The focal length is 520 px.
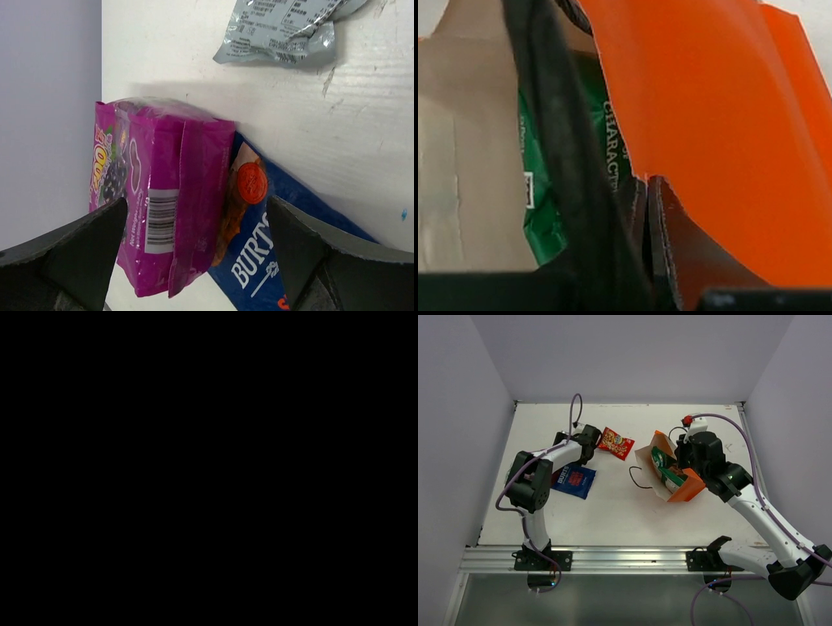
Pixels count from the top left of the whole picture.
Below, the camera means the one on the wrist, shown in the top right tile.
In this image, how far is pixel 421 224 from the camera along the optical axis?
0.701 ft

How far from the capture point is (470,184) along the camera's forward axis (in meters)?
0.214

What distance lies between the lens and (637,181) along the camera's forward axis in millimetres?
140

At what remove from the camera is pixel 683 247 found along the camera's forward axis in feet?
0.309

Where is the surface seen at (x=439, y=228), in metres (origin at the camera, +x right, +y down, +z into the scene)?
(-0.075, 0.030, 0.215)

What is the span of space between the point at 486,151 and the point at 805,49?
0.275 m

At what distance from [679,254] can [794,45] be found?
323 millimetres

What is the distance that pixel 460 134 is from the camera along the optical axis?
0.692 ft

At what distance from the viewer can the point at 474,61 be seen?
19.6cm

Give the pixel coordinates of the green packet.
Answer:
(551, 197)

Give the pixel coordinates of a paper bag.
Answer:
(707, 117)

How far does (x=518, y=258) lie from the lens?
21.4 cm

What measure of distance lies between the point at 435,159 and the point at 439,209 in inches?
0.80

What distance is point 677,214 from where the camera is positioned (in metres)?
0.113

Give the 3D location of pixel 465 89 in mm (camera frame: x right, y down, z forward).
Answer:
(-62, -26, 204)
